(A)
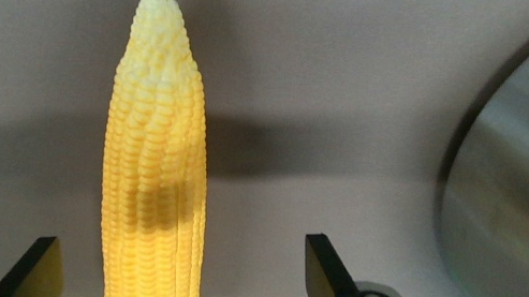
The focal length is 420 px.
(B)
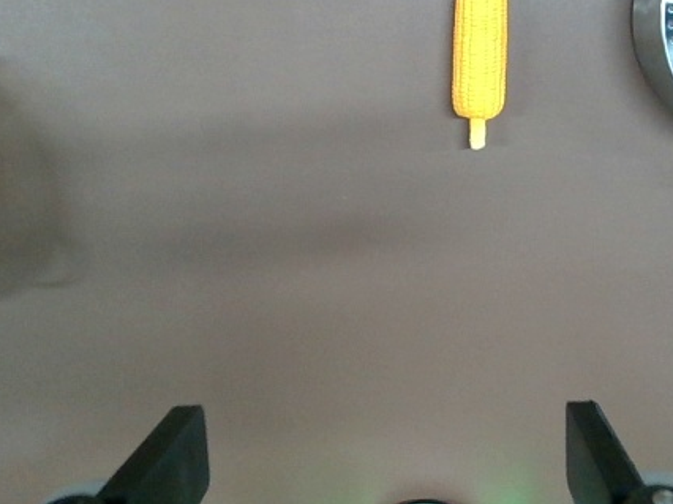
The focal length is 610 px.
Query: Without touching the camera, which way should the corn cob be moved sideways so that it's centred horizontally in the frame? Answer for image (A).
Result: right
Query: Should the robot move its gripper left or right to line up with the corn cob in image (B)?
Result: right
